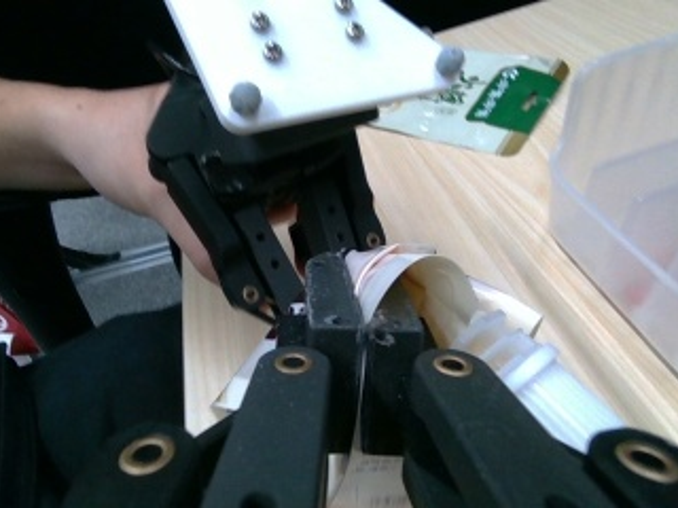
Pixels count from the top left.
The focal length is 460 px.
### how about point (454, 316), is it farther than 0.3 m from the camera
Nope

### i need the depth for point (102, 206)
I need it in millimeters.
Approximately 1392 mm

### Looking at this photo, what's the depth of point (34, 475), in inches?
Approximately 9.6 in

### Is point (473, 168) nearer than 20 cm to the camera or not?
Nope

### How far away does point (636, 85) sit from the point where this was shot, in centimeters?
Approximately 24.3 cm

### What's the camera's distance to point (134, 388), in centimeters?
Approximately 28.3 cm

